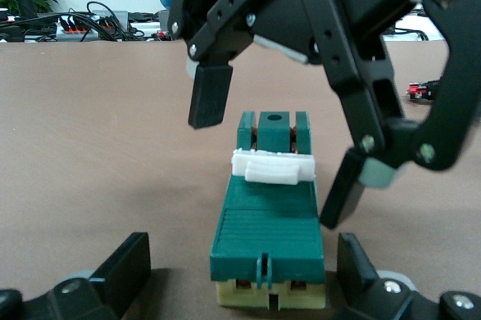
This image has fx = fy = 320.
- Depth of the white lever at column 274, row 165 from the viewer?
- 14.0 centimetres or so.
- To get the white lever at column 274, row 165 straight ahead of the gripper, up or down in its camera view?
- Up, in its own frame.
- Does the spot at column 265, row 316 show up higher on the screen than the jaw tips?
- No.
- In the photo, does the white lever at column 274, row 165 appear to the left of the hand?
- No.
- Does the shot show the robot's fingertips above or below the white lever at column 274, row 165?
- The robot's fingertips appear below the white lever at column 274, row 165 in the shot.
